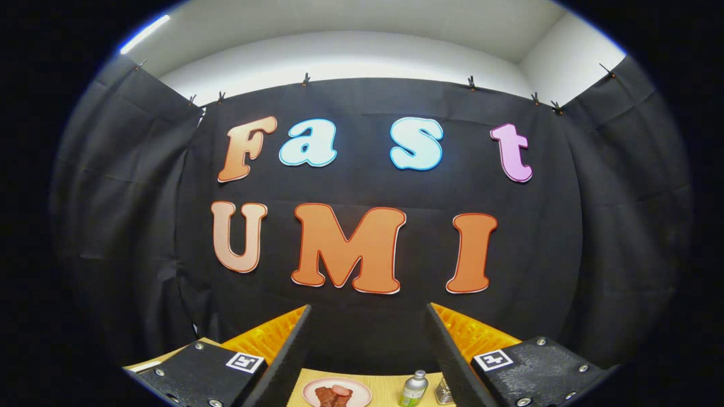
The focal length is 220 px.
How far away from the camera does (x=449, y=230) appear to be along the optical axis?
63.4 cm

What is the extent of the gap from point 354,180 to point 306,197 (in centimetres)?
17.2

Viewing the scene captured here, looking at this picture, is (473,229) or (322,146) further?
(322,146)

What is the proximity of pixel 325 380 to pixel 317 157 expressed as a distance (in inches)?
33.93

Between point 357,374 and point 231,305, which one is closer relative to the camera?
point 357,374

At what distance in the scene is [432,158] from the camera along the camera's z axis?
0.69 meters

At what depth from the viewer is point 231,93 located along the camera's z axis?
3.762 feet

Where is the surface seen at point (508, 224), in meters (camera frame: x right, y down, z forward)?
(0.477, 0.073, 0.613)

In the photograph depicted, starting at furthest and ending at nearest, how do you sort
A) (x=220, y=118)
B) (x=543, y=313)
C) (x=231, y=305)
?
(x=220, y=118), (x=231, y=305), (x=543, y=313)

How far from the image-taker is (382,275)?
63.4 centimetres

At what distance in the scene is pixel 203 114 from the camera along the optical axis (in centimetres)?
101.2

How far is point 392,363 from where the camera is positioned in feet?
1.86

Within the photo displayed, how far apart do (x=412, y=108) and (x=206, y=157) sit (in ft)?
3.26

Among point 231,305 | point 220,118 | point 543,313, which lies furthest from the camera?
point 220,118

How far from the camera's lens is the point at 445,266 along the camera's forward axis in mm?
614

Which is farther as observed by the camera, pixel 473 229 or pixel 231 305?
pixel 231 305

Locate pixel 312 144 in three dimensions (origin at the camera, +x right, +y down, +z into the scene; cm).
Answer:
(-18.2, -25.2, 78.1)

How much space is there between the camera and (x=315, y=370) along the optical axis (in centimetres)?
59.8

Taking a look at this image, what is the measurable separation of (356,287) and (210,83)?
202.0cm

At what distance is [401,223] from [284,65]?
1.38 m

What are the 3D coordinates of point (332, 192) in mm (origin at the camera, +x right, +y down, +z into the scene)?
(-96, -42, 720)

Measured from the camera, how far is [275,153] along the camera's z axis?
2.656 feet

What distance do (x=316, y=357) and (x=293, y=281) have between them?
0.35 metres
